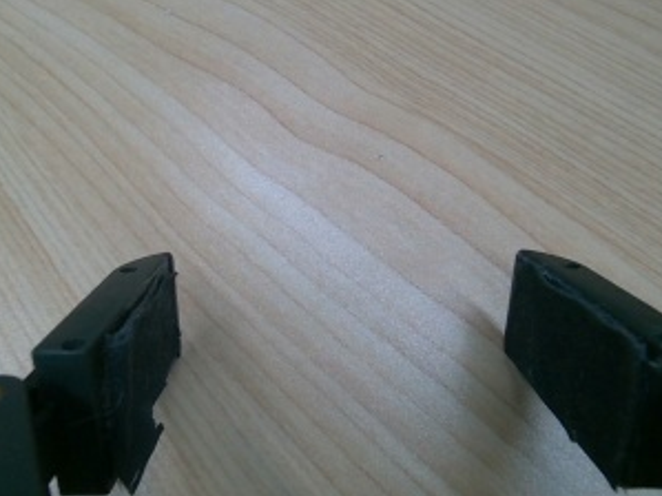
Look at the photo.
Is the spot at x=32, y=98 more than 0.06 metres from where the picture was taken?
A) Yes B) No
A) Yes
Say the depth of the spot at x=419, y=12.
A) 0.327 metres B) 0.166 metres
B) 0.166 metres
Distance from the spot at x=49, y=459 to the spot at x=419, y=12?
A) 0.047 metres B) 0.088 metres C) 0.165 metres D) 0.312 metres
C) 0.165 metres
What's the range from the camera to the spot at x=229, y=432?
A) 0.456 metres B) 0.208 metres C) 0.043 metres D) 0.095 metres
D) 0.095 metres
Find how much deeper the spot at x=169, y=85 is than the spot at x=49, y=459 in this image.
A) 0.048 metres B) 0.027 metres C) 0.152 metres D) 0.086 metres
D) 0.086 metres
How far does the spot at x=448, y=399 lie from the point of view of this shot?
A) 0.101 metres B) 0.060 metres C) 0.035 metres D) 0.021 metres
A) 0.101 metres
